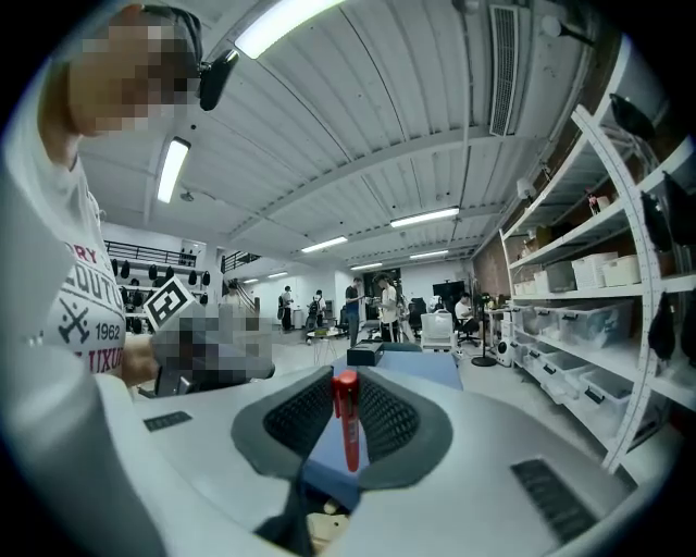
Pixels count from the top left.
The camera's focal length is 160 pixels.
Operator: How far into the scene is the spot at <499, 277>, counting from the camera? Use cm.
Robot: 325.2 centimetres.
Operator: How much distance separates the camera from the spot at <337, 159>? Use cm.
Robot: 178.4 centimetres.
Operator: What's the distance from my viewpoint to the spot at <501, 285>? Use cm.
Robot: 316.0 centimetres.
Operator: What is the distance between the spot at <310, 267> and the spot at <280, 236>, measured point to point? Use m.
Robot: 1.250 metres.
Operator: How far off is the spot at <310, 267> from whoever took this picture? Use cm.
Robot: 458.1 centimetres.
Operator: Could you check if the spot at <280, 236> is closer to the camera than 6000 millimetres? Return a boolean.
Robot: True
